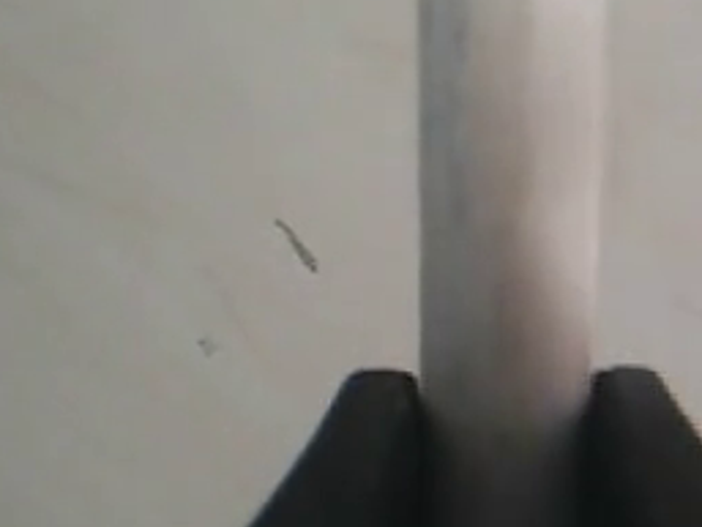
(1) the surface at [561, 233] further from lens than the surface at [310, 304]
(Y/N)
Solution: N
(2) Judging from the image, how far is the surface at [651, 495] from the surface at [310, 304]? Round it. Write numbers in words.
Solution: eight inches
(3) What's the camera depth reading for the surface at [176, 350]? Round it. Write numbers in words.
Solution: twelve inches
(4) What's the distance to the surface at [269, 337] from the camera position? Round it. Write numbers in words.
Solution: twelve inches
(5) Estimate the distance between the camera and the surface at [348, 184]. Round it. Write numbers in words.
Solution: eleven inches
